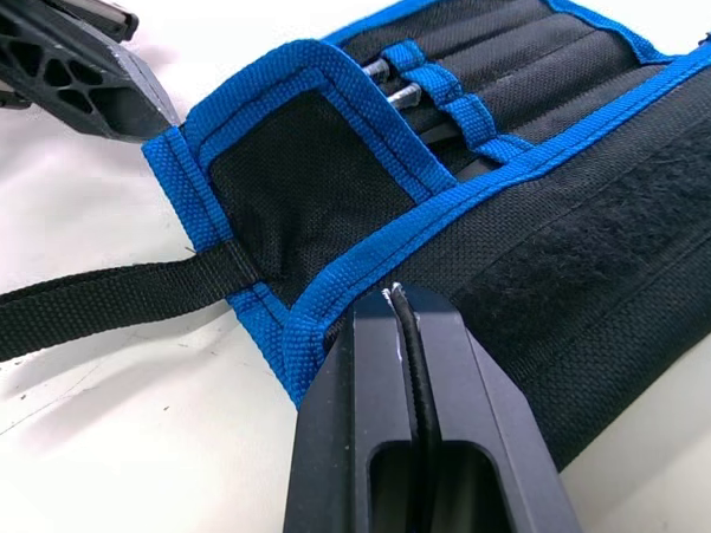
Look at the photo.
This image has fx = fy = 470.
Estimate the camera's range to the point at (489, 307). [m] 0.103 m
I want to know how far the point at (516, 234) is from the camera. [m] 0.111 m
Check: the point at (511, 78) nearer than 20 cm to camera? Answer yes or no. yes
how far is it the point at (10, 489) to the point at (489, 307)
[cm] 12.2 cm
